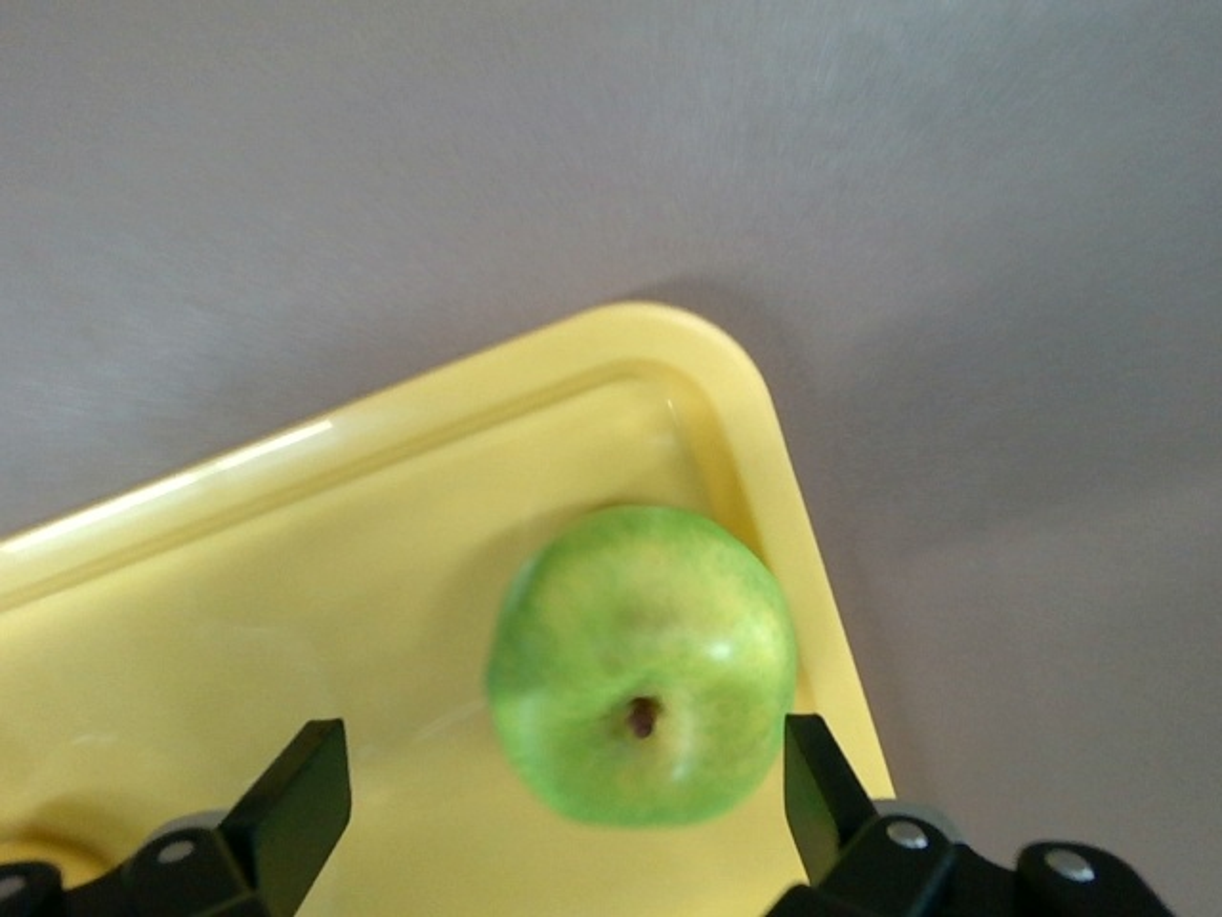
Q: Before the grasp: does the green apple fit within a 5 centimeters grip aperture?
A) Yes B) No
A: B
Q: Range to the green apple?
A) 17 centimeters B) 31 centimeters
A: A
